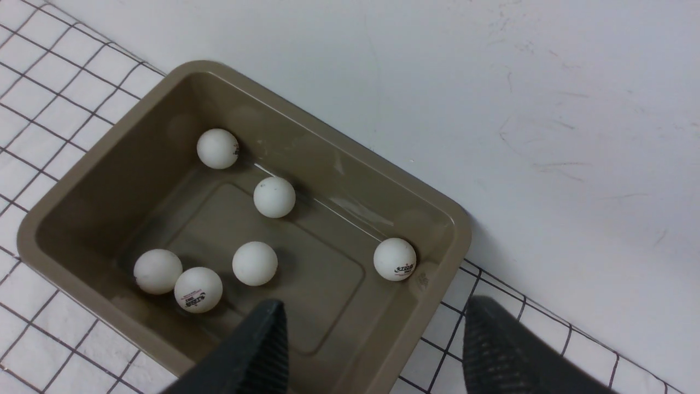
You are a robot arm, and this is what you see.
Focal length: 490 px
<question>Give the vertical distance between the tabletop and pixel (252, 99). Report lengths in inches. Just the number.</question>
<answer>3.6</answer>
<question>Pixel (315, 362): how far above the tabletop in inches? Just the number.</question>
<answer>0.0</answer>
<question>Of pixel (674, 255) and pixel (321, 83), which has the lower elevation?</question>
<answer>pixel (321, 83)</answer>
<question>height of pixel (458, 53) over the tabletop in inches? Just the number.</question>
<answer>9.8</answer>
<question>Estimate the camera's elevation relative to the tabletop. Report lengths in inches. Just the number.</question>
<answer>18.1</answer>
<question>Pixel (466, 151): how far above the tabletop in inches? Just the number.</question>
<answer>6.5</answer>
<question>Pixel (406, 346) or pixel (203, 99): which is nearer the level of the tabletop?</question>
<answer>pixel (203, 99)</answer>
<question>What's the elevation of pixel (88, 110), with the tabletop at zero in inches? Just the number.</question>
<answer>0.0</answer>
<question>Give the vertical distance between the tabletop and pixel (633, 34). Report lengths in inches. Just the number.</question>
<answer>12.1</answer>
